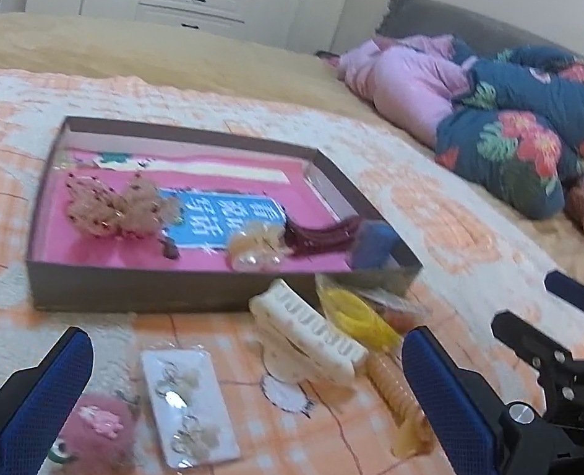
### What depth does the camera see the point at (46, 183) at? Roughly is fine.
25cm, roughly.

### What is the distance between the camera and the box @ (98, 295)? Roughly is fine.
Around 20cm.

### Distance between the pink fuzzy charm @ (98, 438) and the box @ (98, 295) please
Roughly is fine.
It comes to 10cm.

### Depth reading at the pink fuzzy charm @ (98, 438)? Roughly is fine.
Maybe 12cm.

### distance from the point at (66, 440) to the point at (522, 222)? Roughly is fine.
About 82cm, straight-line.

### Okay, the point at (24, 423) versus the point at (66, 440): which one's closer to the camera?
The point at (24, 423) is nearer.

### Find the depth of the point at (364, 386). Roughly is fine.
About 23cm.

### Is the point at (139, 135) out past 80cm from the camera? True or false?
False

